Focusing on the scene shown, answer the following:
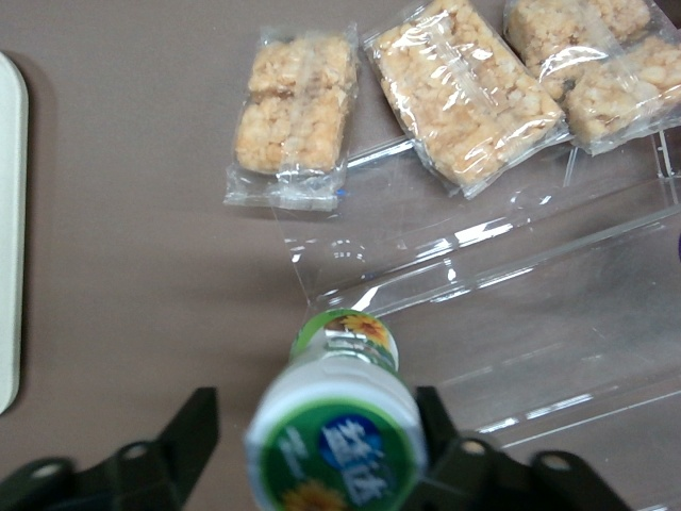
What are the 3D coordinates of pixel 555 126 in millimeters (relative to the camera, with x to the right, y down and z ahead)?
(112, -69, 215)

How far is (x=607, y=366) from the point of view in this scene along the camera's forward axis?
0.287 m

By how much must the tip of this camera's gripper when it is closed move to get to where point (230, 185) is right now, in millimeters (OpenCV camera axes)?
(-56, -93, 79)

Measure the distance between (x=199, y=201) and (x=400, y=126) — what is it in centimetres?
14.5

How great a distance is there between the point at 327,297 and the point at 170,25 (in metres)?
0.209

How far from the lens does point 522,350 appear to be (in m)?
0.287

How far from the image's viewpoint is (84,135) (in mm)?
278

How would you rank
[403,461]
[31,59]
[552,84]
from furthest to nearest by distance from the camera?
[31,59] > [552,84] > [403,461]

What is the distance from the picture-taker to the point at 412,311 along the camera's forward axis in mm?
286

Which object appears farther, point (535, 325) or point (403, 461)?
point (535, 325)

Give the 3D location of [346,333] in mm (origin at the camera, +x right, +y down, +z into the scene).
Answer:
(0, 31, 163)

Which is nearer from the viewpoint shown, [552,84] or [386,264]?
[552,84]

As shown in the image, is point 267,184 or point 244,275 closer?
point 267,184

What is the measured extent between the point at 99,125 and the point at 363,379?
265 millimetres

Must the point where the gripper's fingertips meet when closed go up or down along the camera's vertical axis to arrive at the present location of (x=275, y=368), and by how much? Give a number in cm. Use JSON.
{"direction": "down", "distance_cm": 2.8}

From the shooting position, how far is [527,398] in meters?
0.292

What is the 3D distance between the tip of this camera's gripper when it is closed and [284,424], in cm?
3.8

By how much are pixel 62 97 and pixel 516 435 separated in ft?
1.302

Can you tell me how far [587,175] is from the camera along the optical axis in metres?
0.269

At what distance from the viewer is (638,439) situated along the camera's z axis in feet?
0.962

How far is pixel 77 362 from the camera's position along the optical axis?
29.9 cm

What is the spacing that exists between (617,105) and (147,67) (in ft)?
0.934

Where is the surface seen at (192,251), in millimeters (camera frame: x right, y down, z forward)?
(-107, -3, 286)

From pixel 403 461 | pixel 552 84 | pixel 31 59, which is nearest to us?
pixel 403 461

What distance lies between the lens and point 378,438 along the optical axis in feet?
0.383

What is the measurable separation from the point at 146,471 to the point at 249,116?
0.649ft

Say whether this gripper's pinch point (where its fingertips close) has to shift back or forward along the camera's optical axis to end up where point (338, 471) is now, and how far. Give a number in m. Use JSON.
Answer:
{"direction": "back", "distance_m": 0.036}
